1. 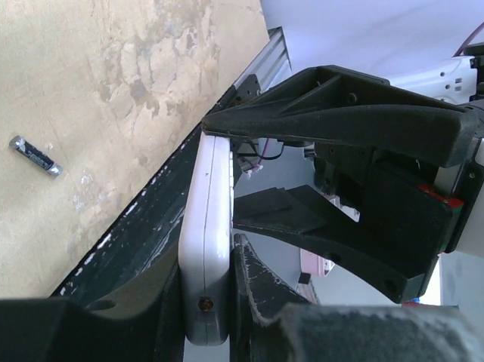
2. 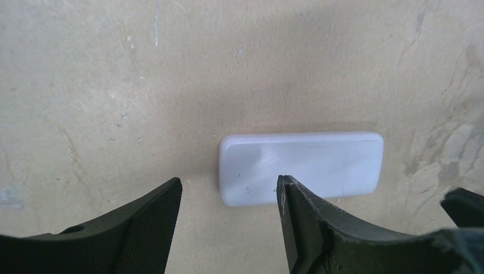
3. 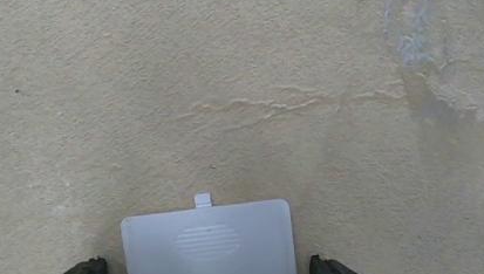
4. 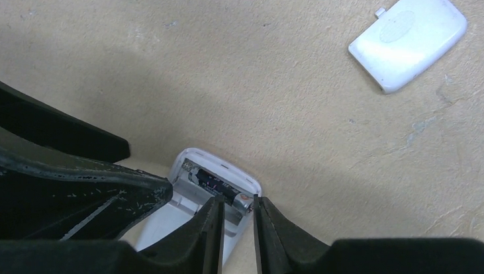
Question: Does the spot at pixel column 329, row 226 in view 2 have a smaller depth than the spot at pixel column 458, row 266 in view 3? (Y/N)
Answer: Y

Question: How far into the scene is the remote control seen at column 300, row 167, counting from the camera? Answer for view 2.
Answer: about 18.7 cm

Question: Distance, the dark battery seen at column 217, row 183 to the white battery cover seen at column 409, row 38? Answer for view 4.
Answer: about 12.5 cm

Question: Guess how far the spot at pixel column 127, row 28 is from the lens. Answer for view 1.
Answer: about 33.9 cm

